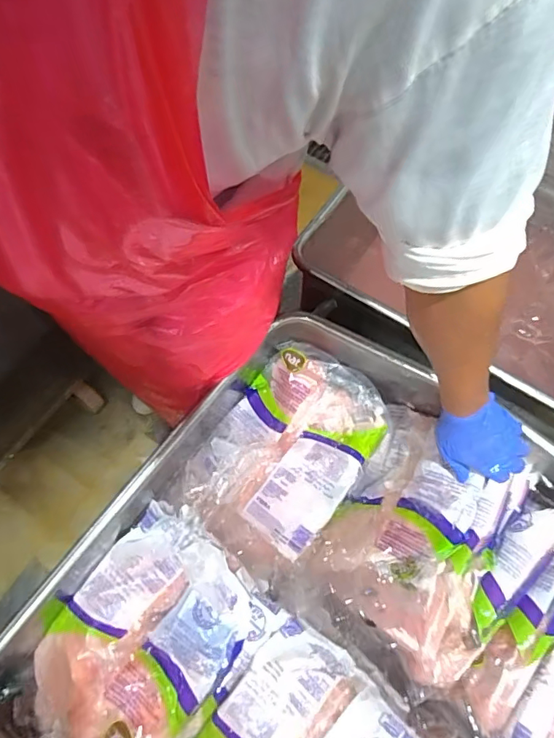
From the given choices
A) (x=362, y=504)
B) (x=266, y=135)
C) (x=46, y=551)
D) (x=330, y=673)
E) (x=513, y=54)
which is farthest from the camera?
(x=46, y=551)

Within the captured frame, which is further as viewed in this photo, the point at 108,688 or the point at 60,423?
the point at 60,423

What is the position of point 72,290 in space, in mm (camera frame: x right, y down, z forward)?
(-142, -54, 337)

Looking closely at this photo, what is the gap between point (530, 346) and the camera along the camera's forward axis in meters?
1.07

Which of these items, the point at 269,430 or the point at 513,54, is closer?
the point at 513,54

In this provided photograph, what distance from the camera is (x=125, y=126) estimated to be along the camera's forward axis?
0.604 feet

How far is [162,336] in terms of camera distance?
52.6 cm

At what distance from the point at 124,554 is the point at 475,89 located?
66.0 centimetres

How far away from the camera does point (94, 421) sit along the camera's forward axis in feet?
4.51

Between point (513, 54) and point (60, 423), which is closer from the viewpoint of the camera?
point (513, 54)

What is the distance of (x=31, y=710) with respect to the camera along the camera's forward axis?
610 millimetres

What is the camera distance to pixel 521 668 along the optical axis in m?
0.61

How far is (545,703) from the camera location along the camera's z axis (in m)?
0.60

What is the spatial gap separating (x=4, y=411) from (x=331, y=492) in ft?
2.34

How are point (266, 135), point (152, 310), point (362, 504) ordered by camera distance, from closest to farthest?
point (266, 135), point (152, 310), point (362, 504)

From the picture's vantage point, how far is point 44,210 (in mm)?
247

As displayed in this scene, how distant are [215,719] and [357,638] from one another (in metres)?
0.20

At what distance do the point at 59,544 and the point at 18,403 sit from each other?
1.424 ft

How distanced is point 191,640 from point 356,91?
0.65 metres

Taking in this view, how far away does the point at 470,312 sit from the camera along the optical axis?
1.301 feet

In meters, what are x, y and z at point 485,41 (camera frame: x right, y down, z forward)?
(0.079, -0.124, 0.184)

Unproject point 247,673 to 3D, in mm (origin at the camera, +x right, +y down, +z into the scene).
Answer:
(-37, 390, 621)

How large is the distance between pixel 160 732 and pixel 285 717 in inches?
5.93
